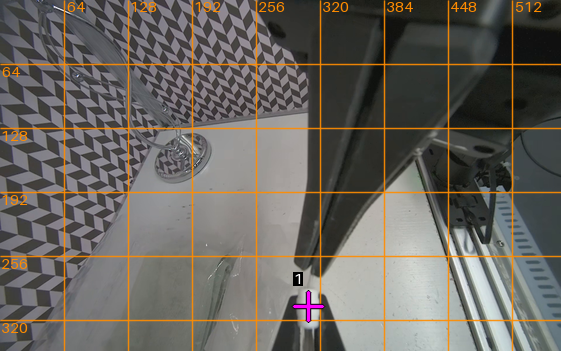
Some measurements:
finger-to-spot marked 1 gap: 2.3 centimeters
